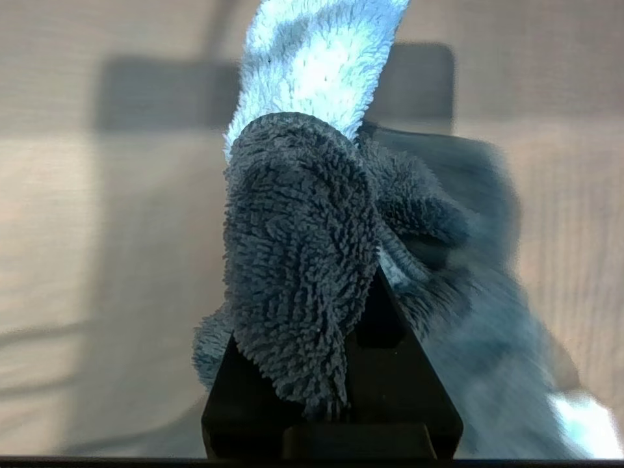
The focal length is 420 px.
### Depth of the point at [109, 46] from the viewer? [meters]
About 0.170m.

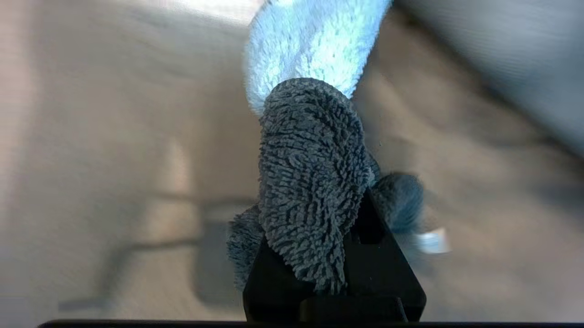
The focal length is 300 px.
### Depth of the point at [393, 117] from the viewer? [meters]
About 0.225m.

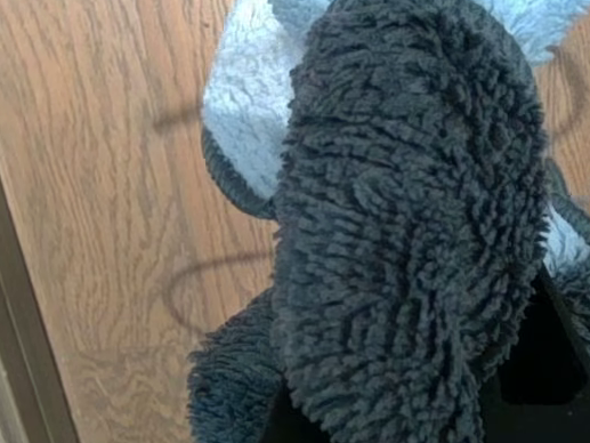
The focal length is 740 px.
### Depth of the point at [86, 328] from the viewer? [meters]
About 0.592m.

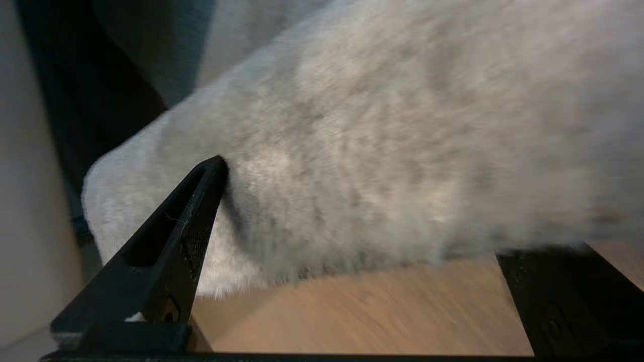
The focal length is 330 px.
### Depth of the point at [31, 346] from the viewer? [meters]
About 0.484m.

